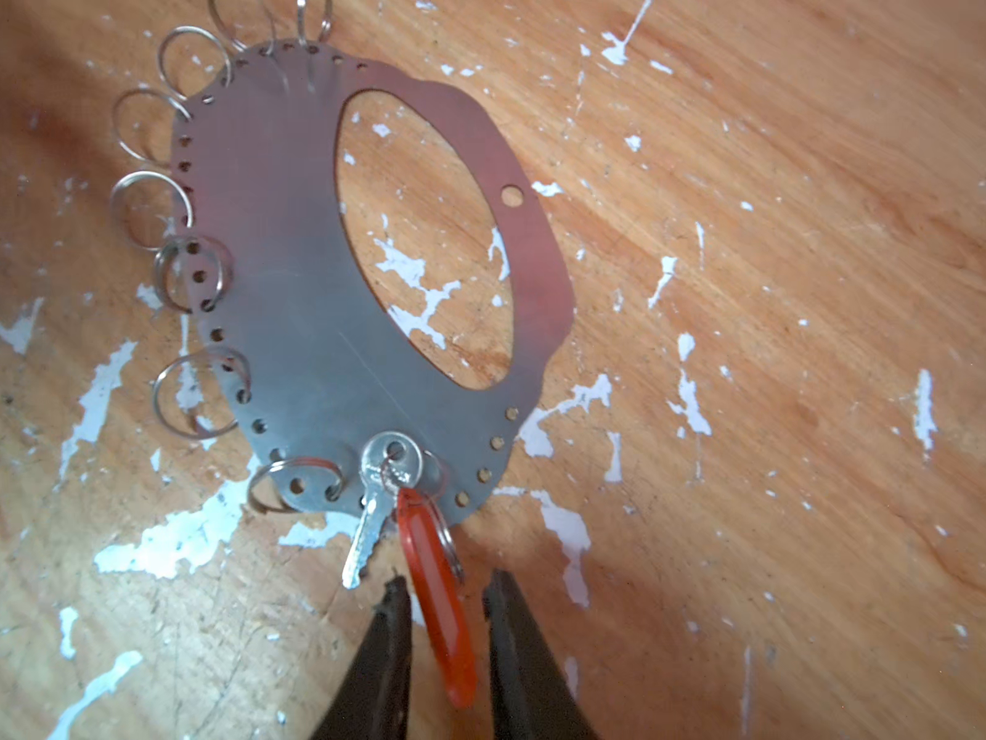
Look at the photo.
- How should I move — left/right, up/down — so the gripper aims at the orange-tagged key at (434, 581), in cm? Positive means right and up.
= (-0.5, 0.3)
